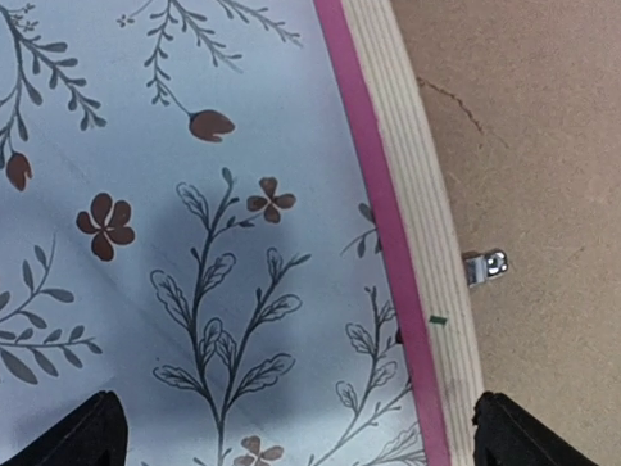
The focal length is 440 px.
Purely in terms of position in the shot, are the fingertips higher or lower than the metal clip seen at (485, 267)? lower
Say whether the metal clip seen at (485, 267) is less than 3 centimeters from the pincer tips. nope
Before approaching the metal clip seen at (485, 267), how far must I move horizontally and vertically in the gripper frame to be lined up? right 5.2 centimeters / up 2.1 centimeters
